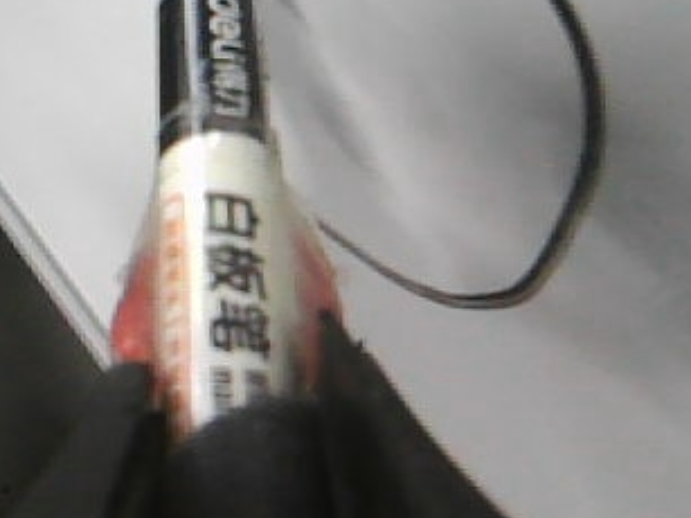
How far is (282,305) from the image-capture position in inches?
4.72

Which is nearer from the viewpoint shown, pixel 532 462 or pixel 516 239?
pixel 516 239

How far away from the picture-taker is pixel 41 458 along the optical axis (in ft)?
3.449

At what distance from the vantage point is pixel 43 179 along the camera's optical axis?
308mm

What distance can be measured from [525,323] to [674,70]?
0.054 meters

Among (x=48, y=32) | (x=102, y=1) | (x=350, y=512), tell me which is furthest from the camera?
(x=48, y=32)

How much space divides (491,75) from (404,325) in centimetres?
6.1

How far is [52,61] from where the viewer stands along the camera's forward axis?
0.859 ft

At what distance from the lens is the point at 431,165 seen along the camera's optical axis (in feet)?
0.544

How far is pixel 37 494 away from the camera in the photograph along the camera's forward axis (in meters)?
0.087

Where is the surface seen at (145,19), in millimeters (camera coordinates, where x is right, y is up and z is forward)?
(-39, 47, 213)

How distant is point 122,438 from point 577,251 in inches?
3.03

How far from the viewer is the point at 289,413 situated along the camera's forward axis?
3.99 inches

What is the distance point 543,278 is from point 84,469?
0.282 ft

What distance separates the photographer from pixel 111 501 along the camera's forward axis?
8.5 cm

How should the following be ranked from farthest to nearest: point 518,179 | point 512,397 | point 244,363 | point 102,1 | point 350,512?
point 102,1
point 512,397
point 518,179
point 244,363
point 350,512

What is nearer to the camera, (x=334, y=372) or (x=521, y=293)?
(x=334, y=372)

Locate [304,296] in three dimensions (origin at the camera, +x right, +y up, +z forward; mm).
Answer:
(-5, -4, 124)

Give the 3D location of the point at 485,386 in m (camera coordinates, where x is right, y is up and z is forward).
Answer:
(0.022, -0.020, 0.185)

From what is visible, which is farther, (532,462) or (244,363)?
(532,462)

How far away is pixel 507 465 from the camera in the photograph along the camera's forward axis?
192 mm

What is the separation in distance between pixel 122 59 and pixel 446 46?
0.102 m

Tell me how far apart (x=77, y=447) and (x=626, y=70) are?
75 mm
